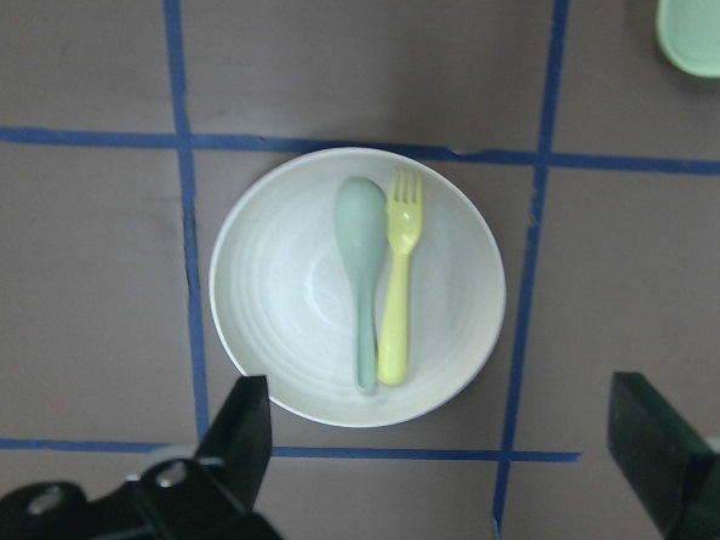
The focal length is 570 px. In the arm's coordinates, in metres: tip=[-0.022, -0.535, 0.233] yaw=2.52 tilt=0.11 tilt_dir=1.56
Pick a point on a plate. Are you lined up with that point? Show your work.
Plate: at (281, 302)
Where the gripper would land: (399, 204)
Gap right in the image: about -0.085 m
Gap up in the image: about -0.071 m
Image right, in the arm's axes = (cos(yaw), sin(yaw)) = (cos(2.52), sin(2.52)) = (-0.813, 0.582)
Image up, in the arm's axes = (-sin(yaw), cos(yaw)) = (-0.582, -0.813)
Move = gap right * image right + gap up * image up = -0.085 * (-0.813, 0.582) + (-0.071) * (-0.582, -0.813) = (0.110, 0.008) m
Target = tip + move = (-0.022, -0.535) + (0.110, 0.008) = (0.088, -0.527) m
Length of the move = sqrt(0.110^2 + 0.008^2) = 0.110 m
Lined up (within 0.02 m)? 0.110 >= 0.02, so no
